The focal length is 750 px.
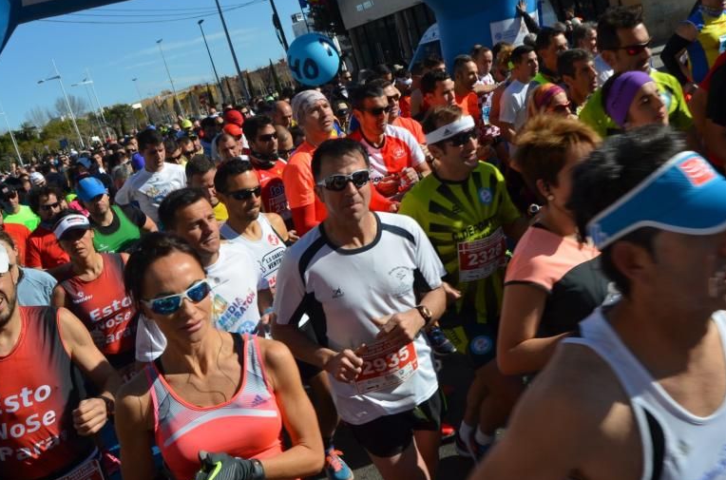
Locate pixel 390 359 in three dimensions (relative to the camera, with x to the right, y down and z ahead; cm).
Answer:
(11, 48, 301)

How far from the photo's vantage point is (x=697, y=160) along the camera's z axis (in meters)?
1.46

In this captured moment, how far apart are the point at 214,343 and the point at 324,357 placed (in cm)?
55

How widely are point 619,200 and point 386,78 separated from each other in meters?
8.23

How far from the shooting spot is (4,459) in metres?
3.20

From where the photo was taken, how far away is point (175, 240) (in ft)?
8.52

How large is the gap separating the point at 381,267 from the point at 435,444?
2.62ft

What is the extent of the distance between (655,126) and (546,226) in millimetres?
1046

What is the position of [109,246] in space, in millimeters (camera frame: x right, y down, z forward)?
(-1955, 48, 5913)

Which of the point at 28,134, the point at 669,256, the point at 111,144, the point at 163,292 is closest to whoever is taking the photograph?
the point at 669,256

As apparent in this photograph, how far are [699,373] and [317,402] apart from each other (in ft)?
9.89

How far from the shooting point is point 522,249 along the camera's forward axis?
8.54 feet

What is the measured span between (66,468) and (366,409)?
1.31 meters

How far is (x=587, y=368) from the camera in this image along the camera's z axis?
146cm

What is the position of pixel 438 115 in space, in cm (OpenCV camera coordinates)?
(40, -66, 391)

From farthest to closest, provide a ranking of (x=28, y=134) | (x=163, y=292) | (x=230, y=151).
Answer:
(x=28, y=134) > (x=230, y=151) > (x=163, y=292)

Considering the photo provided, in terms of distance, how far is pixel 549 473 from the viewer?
1.43 m

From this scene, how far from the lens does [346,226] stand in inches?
119

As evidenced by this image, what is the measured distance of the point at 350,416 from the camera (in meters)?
3.09

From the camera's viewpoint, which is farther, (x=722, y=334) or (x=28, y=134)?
(x=28, y=134)

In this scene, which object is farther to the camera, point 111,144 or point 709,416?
point 111,144

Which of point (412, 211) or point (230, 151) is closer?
point (412, 211)

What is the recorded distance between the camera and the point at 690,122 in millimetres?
4396
